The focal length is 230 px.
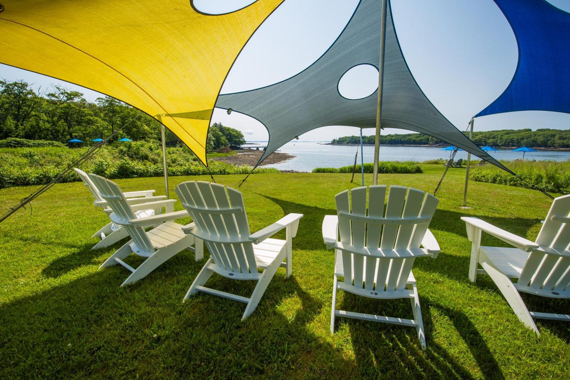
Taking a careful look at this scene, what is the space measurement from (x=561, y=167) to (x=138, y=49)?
12914 mm

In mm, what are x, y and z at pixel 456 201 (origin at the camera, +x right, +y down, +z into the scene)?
(4440, 295, 6074)

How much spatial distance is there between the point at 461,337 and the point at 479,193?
23.3ft

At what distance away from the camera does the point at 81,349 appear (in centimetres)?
160

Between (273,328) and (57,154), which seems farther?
(57,154)

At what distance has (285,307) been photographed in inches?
79.9

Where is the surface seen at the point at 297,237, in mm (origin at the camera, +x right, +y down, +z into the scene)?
(202, 735, 3652)

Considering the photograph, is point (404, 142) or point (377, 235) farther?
point (404, 142)

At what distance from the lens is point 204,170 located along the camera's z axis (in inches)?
476

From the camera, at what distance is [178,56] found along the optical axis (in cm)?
291

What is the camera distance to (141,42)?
101 inches

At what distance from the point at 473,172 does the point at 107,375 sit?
13.5 metres

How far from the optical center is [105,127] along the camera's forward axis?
25984 mm

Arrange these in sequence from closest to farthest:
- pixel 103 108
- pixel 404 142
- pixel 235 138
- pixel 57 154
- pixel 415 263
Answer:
pixel 415 263 → pixel 57 154 → pixel 404 142 → pixel 103 108 → pixel 235 138

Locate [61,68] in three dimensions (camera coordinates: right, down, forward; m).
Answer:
(-2.68, -1.46, 2.82)

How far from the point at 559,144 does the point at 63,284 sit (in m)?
17.3

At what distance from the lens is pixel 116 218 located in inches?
101

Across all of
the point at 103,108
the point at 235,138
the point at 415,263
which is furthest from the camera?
the point at 235,138

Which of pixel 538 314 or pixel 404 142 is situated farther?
pixel 404 142

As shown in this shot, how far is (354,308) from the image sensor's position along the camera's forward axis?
2.04 m

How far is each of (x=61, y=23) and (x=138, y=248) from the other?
2174 mm

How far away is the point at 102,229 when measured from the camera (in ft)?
11.5

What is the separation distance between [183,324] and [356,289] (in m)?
1.36
